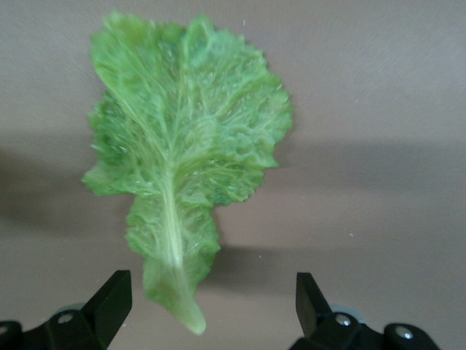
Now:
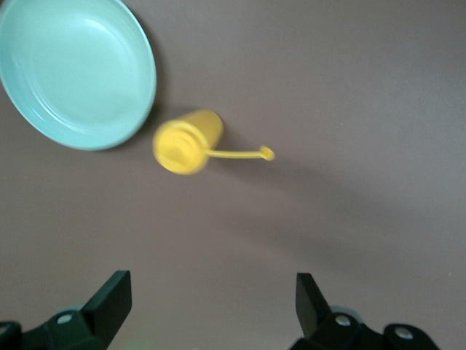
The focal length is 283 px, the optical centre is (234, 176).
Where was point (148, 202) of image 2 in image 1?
out of view
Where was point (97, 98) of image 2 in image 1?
out of view
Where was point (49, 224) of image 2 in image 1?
out of view
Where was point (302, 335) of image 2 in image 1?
on the gripper
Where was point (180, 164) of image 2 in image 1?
out of view
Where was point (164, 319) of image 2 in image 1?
out of view
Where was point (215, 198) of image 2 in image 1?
[32, 285]
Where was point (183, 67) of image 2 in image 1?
out of view
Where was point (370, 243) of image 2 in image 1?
[377, 260]
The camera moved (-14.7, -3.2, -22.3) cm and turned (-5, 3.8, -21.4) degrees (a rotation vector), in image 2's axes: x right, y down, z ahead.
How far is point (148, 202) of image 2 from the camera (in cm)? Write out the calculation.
Same point in image 1: out of view, so can't triangulate
Depth ≈ 42.6 cm
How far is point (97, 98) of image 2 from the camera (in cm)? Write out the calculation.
Same point in image 1: out of view, so can't triangulate
Depth ≈ 37.4 cm
